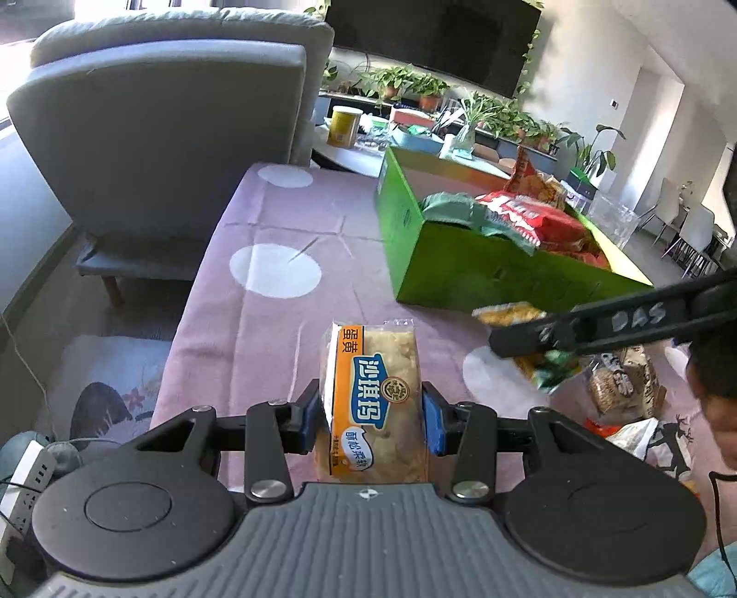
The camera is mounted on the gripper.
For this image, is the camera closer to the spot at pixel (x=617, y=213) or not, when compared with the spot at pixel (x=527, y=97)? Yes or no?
yes
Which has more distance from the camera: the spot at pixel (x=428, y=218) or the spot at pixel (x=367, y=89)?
spot at pixel (x=367, y=89)
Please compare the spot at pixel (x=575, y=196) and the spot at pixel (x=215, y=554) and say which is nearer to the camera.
spot at pixel (x=215, y=554)
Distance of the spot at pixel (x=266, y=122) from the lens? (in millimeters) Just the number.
448
